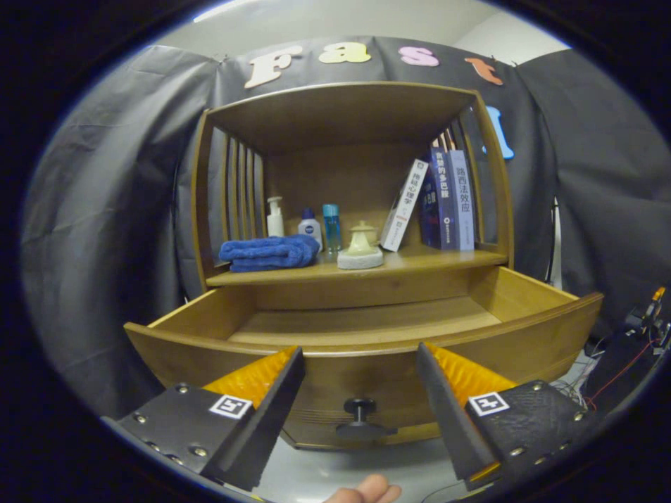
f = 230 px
Report the depth value at point x=217, y=283. I need it in inches.
14.3 in

Report the depth value at point x=292, y=148. I need it in inches.
25.3 in

Report the depth value at point x=484, y=346. I need it in inches.
5.3 in

